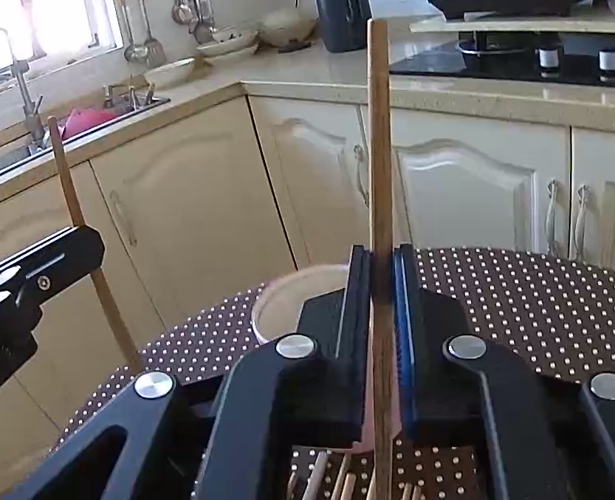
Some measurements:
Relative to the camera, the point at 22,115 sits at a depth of 1.23 m.
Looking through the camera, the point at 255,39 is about 1.48 m away.
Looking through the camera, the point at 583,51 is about 0.59 m away.
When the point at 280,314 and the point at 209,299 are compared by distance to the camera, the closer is the point at 280,314.
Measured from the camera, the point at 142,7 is 1.36 m away.
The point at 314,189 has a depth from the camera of 1.10 m.
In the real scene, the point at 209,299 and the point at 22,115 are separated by 0.85 m, point to point.
